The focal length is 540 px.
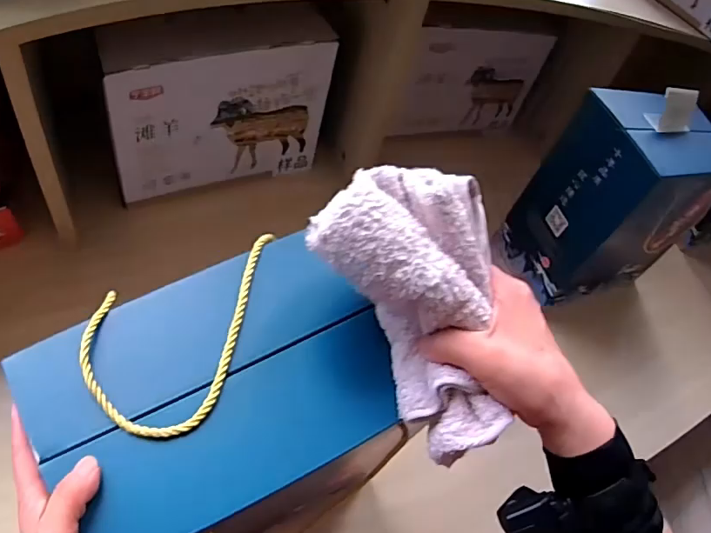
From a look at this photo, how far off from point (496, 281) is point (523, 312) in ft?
0.088

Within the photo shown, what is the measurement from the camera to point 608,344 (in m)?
0.870

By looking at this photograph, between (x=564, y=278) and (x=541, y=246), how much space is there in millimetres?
62

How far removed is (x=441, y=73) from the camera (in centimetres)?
87.0

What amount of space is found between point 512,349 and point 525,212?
0.591 metres

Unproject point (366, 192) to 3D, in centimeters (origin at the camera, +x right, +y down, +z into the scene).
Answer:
(0.6, -3.9, 28.2)

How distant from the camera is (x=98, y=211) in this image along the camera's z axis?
76.3 cm

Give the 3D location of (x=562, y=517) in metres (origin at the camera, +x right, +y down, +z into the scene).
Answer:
(0.139, 0.152, 0.295)

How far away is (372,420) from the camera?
0.322 metres

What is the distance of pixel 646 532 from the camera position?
272 mm

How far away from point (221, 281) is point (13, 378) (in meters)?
0.151

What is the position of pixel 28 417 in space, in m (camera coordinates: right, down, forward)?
(-0.191, 0.086, 0.262)

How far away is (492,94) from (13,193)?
885mm

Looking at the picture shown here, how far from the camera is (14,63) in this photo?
1.438 ft

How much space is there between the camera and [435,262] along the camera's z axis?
288mm

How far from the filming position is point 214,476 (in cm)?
28.1

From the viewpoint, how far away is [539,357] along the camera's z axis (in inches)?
11.76
